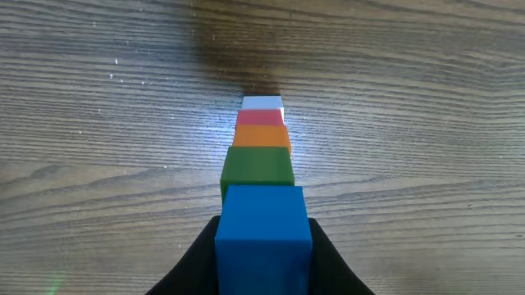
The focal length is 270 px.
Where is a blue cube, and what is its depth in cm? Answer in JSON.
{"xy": [263, 237], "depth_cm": 7.6}
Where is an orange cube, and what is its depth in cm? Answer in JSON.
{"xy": [254, 135], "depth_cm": 12.9}
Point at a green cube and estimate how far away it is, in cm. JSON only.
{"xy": [257, 166], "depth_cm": 10.8}
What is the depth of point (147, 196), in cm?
21.9
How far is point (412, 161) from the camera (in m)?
0.210
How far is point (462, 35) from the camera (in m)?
0.170
